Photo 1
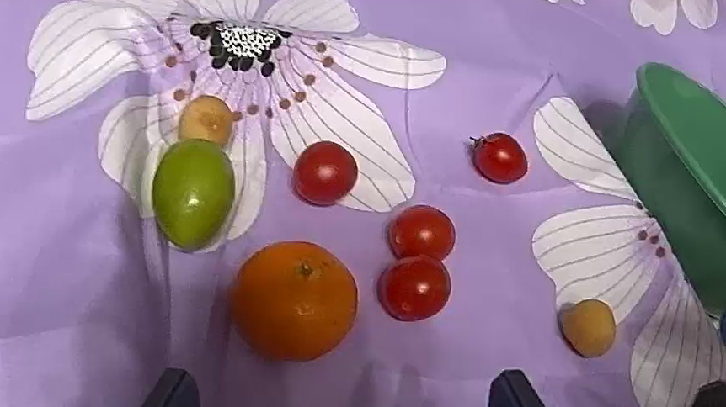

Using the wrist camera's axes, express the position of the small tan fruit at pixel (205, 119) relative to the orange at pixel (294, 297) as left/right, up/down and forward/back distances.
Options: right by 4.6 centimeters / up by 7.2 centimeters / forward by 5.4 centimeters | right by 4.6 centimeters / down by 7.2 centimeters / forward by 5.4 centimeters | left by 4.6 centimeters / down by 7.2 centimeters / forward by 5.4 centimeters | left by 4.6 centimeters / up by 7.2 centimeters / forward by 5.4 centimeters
left by 4.6 centimeters / up by 7.2 centimeters / forward by 5.4 centimeters

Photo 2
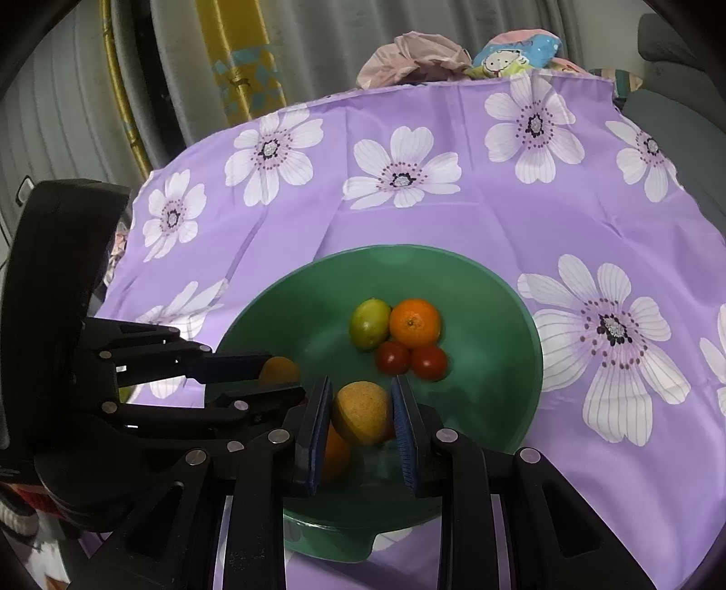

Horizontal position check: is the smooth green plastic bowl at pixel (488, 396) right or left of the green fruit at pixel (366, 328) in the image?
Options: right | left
right

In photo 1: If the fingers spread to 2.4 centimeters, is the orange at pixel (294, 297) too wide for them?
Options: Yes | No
Yes

